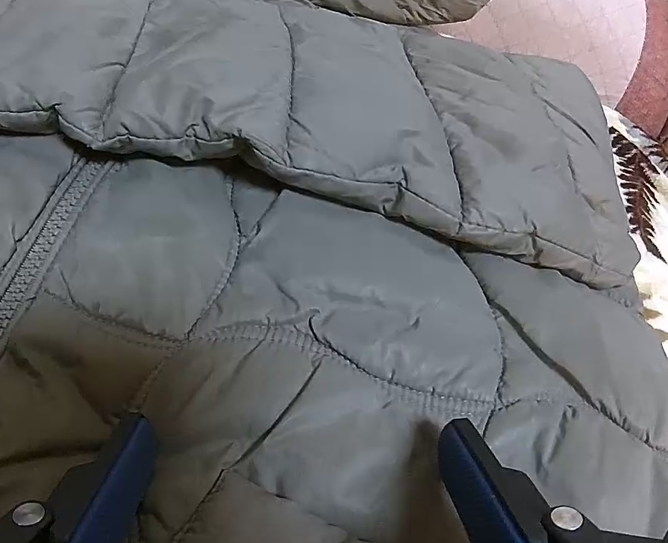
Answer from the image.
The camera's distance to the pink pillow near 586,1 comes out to 41.3 cm.
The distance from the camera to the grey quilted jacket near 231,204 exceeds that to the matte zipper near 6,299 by 5.1 cm.
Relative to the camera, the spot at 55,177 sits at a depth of 14.2 cm.
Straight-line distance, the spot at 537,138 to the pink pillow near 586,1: 38.1 cm.
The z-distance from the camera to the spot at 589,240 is 18.6 cm.
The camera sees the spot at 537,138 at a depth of 20.8 cm.
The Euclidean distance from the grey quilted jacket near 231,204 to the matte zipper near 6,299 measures 8.3 cm.
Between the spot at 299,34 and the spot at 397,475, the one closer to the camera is the spot at 397,475.
